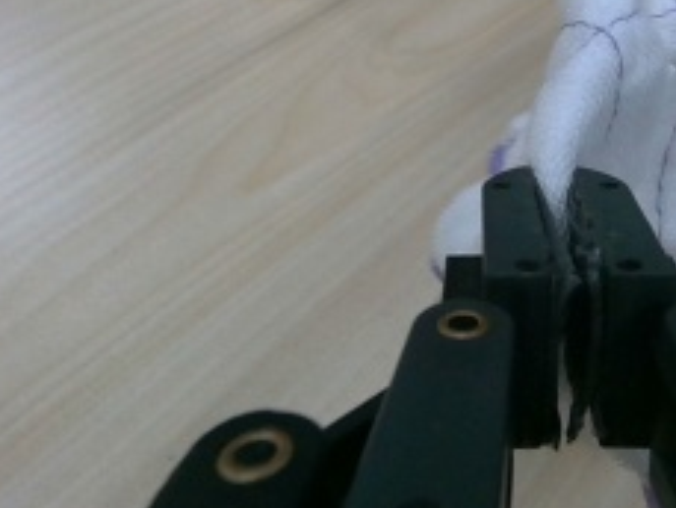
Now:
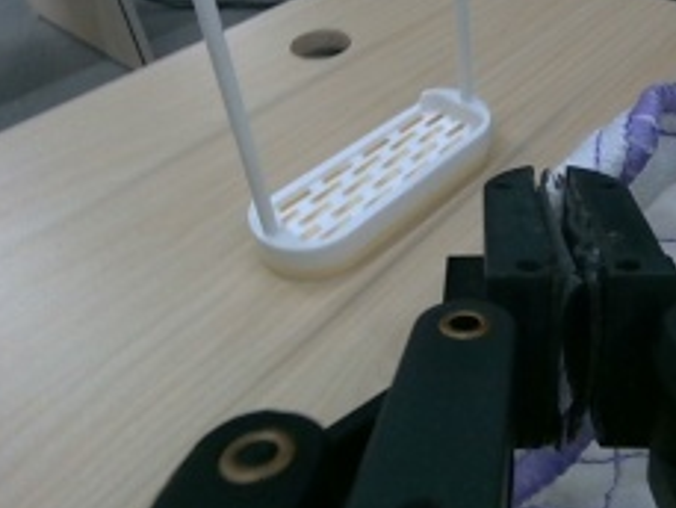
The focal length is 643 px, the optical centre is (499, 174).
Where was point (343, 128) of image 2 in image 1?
out of view
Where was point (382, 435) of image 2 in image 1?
on the gripper
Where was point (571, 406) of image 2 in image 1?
on the gripper
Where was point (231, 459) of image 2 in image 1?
on the gripper
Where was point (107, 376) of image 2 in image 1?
[67, 47]
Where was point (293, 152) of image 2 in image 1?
out of view
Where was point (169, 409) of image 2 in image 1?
[135, 78]
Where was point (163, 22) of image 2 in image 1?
out of view
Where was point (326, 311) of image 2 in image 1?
[312, 9]
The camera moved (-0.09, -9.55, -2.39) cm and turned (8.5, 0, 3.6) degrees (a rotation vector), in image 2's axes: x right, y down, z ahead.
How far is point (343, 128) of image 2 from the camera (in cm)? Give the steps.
In image 1: out of view, so can't triangulate
Estimated depth ≈ 43.8 cm
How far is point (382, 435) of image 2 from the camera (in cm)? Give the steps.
In image 1: it moves with the camera, so can't triangulate
Estimated depth ≈ 5.4 cm
